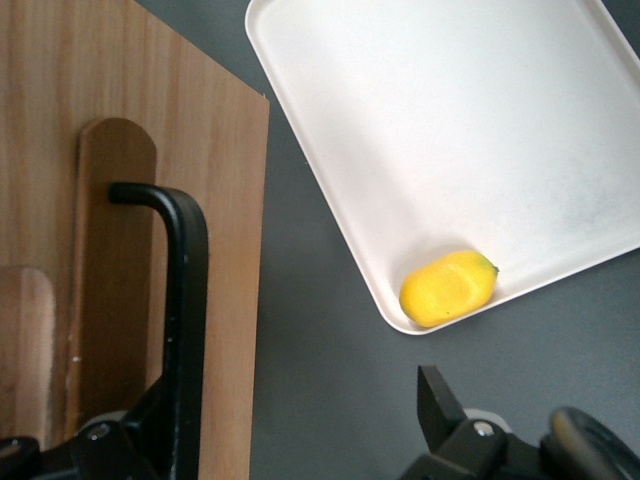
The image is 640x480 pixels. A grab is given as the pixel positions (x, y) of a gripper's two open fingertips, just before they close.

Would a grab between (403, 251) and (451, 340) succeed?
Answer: Yes

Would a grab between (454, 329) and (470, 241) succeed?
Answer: Yes

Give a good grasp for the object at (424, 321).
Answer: [[429, 248], [468, 322]]

